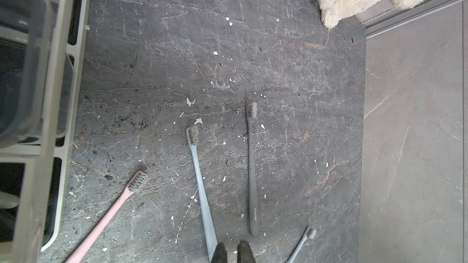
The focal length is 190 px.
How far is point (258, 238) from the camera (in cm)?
29.7
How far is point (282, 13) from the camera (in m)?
0.33
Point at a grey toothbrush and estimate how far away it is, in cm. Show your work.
Pixel: (251, 106)
Edge pixels: (251, 103), (254, 235)
Size in the image = sqrt((254 - 251)**2 + (235 - 103)**2) = 132 px
Physical size ~ 18.5 cm
Depth = focal length * physical size / size in the image = 190 * 18.5 / 132 = 26.6 cm
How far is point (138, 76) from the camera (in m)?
0.20
